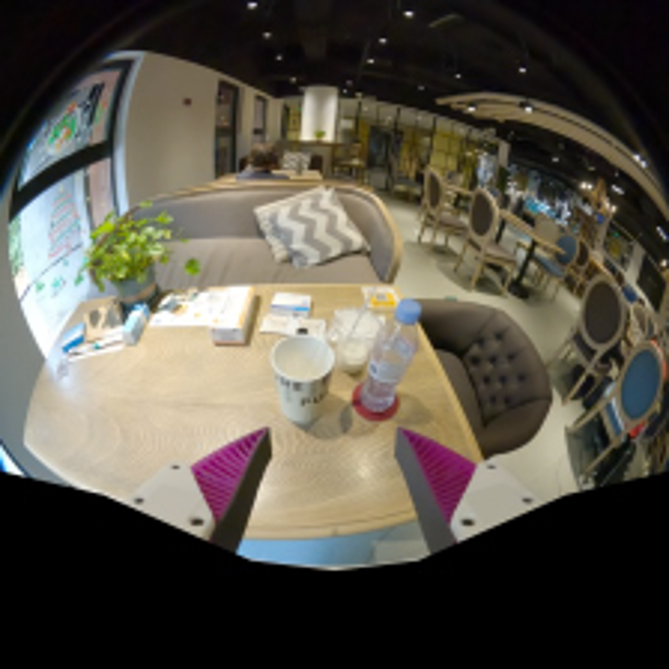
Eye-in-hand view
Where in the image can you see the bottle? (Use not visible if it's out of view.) (389, 359)
